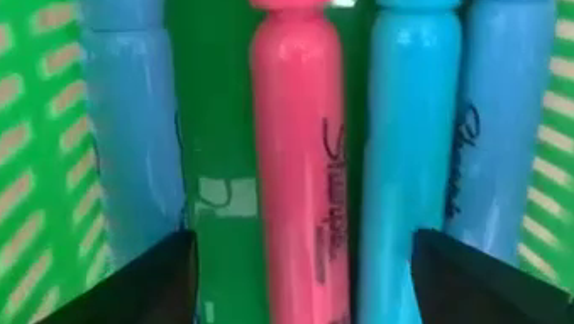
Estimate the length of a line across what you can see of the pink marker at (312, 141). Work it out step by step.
Actual size ≈ 1.7 cm
Endpoints: (256, 143), (344, 141)
Size in the image = √((344 − 256)² + (143 − 141)²) = 88 px
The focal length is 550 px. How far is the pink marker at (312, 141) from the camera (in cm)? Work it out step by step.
Distance = focal length × actual size ÷ size in the image = 550 × 1.7 ÷ 88 = 10.6 cm
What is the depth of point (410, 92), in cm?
10.1
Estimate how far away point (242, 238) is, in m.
0.13
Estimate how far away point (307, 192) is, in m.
0.11
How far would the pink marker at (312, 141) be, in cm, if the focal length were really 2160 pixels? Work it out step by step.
Distance = focal length × actual size ÷ size in the image = 2160 × 1.7 ÷ 88 = 41.7 cm
